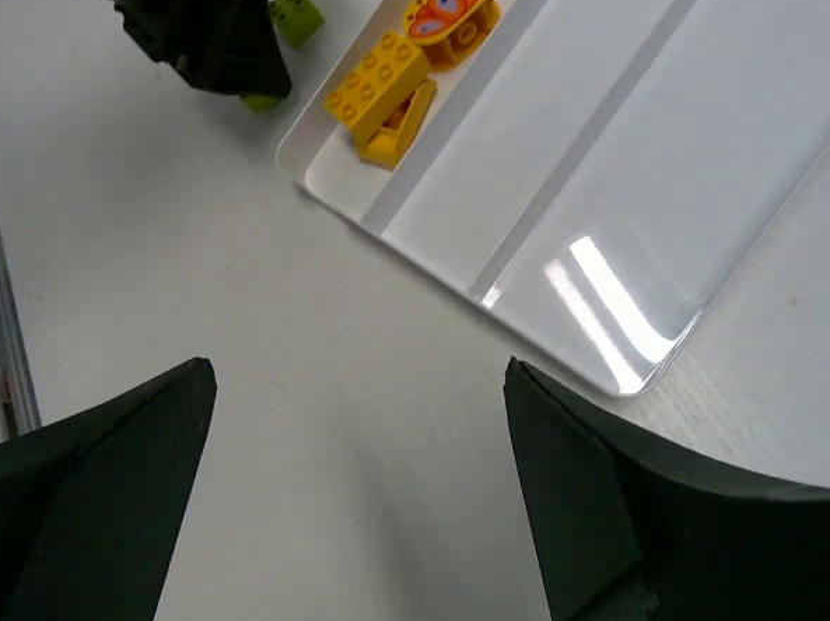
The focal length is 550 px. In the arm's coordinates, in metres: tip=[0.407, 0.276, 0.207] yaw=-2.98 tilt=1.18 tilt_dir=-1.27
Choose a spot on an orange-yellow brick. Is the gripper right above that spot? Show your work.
Orange-yellow brick: at (371, 93)
Spot straight below the gripper: (473, 420)
Offset right in the picture ≈ -0.046 m
Offset up in the picture ≈ 0.195 m
Picture right, in the arm's axes = (cos(yaw), sin(yaw)) = (cos(-2.98), sin(-2.98)) = (-0.987, -0.161)
Picture up, in the arm's axes = (-sin(yaw), cos(yaw)) = (0.161, -0.987)
Move = offset right * picture right + offset up * picture up = -0.046 * (-0.987, -0.161) + 0.195 * (0.161, -0.987) = (0.077, -0.185) m
New position = tip + move = (0.407, 0.276) + (0.077, -0.185) = (0.484, 0.091) m
Length of the move = sqrt(0.077^2 + (-0.185)^2) = 0.200 m
Lined up (within 0.02 m)? 0.200 >= 0.02, so no
